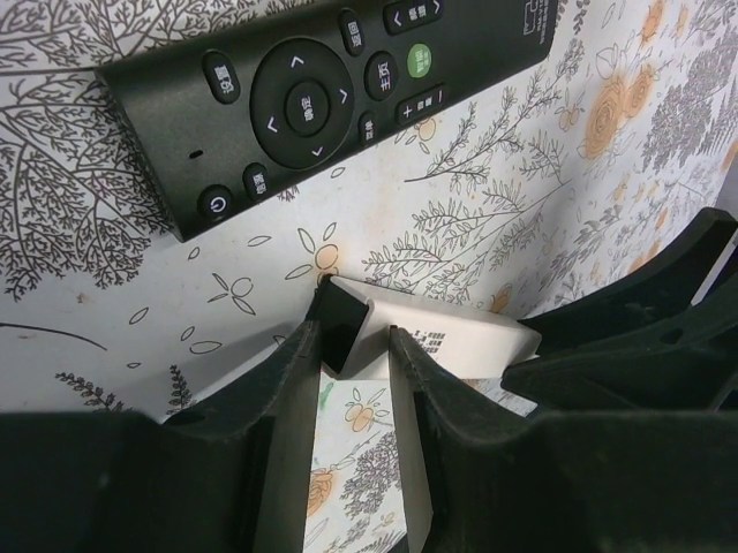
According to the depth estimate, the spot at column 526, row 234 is 244 mm from the camera.
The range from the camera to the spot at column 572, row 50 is 202 mm.
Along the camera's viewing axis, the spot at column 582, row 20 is 198 mm out.
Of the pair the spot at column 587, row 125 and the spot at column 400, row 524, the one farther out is the spot at column 400, row 524.
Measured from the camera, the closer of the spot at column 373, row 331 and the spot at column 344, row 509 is the spot at column 373, row 331.
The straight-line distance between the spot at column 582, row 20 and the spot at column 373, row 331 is 171 mm.
